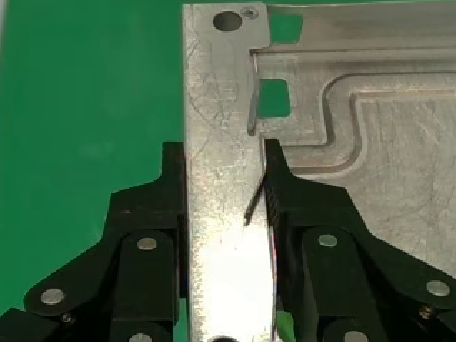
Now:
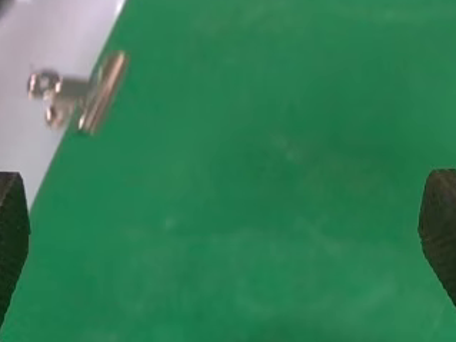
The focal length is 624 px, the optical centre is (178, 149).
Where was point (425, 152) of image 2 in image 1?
out of view
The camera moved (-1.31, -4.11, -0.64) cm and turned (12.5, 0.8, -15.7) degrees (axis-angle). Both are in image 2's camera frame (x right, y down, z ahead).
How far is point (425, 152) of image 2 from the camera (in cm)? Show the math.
In image 1: out of view, so can't triangulate
Depth ≈ 35.3 cm
